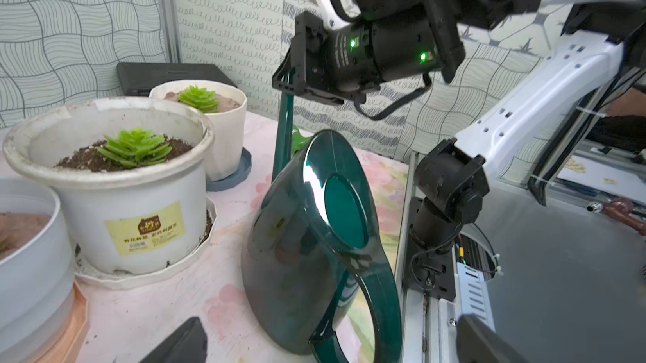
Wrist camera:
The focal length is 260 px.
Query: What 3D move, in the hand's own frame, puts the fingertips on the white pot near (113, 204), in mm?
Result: The TCP reaches the white pot near (113, 204) after a tool-frame translation of 193 mm to the left, 34 mm down and 137 mm forward.
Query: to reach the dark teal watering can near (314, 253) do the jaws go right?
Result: Nope
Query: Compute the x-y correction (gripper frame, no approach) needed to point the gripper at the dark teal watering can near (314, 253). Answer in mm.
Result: It's 13 mm to the left and 52 mm down.
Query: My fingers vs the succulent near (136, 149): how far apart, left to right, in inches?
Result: 7.8 in to the left, more or less.
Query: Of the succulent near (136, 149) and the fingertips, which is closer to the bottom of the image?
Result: The fingertips are closer to the bottom edge than the succulent near (136, 149).
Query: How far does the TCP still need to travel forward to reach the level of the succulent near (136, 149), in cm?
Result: Roughly 19.3 cm ahead of the tips.
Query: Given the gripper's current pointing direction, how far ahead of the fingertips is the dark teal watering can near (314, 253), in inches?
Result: Close to 3.9 in.
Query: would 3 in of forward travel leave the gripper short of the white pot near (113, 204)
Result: Yep
